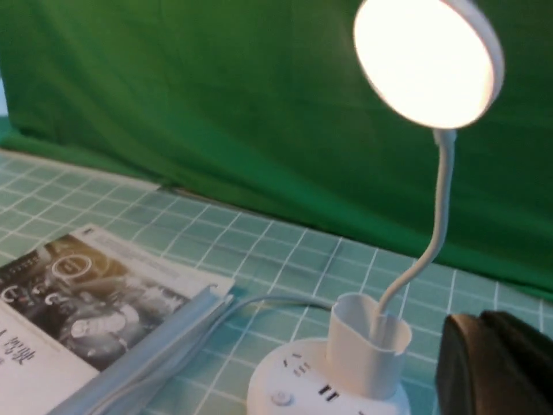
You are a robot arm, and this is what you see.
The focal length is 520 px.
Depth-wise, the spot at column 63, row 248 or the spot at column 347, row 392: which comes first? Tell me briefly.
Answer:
The spot at column 347, row 392, by the look of it.
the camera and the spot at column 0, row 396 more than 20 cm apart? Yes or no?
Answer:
Yes.
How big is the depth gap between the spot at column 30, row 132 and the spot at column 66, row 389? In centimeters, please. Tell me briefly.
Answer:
It's 42.4 cm farther away.
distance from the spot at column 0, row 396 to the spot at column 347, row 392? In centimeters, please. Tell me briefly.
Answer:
26.7 cm
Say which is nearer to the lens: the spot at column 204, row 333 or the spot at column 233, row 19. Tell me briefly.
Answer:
That would be the spot at column 204, row 333.
